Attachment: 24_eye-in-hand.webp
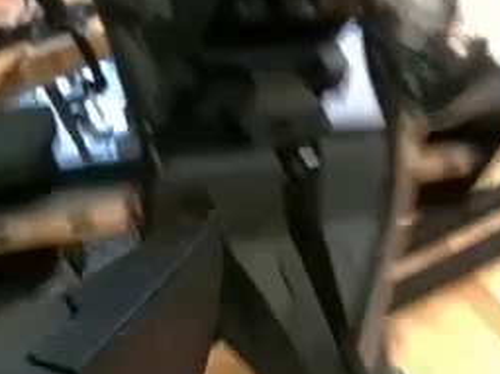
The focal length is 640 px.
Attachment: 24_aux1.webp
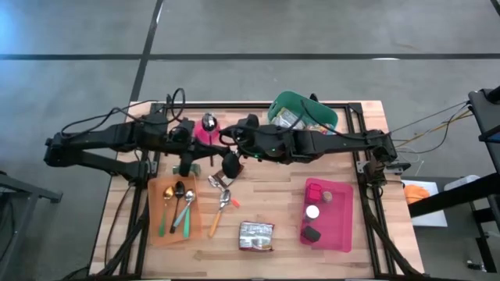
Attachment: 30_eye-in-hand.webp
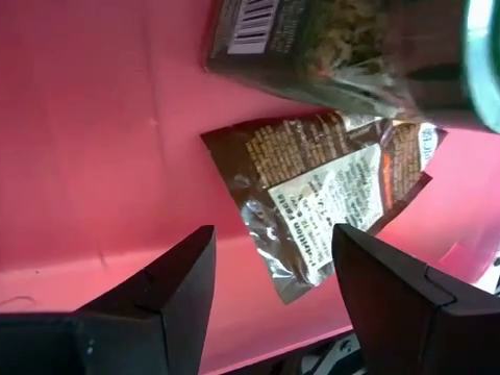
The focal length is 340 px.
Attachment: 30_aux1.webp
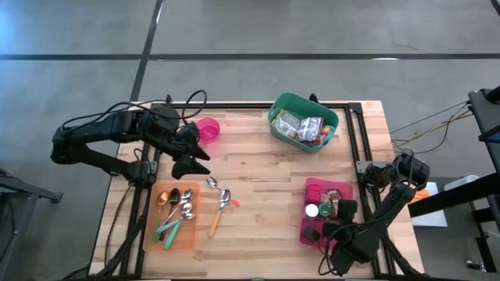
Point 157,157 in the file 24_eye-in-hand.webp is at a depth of 16.4 centimetres.
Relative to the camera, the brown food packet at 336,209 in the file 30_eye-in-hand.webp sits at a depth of 16.2 centimetres.
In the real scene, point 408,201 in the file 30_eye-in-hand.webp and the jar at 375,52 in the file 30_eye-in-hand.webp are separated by 14.3 centimetres, point to point.
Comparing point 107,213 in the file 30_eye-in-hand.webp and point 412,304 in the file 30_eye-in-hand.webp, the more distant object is point 107,213 in the file 30_eye-in-hand.webp.
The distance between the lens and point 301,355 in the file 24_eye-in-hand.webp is 15.0 centimetres.
